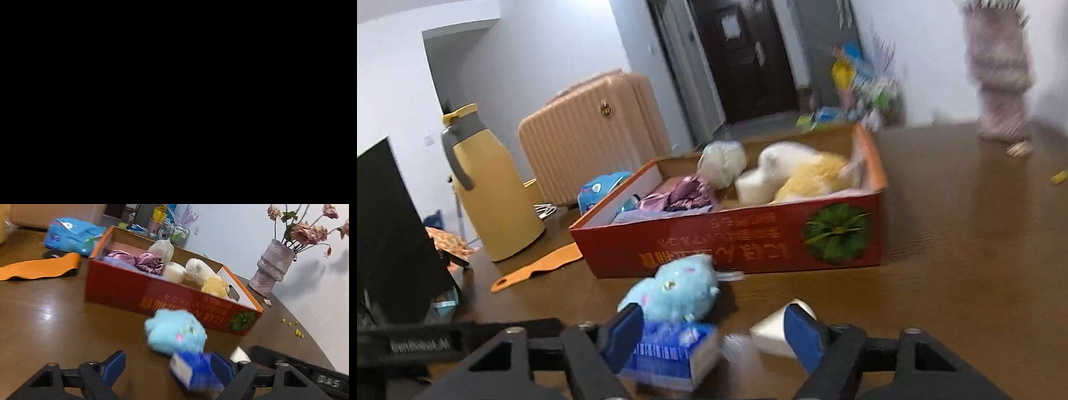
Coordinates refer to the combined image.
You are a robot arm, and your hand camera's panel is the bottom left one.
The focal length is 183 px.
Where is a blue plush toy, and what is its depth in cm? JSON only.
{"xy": [176, 332], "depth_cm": 23.4}
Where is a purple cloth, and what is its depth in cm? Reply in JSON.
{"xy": [143, 263], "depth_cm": 35.1}
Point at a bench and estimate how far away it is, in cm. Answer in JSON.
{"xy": [35, 316], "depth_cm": 19.3}
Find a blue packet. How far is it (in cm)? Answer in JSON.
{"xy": [74, 235], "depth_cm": 34.0}
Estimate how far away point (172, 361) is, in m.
0.21
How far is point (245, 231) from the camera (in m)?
1.18
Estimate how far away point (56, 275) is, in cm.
27.2
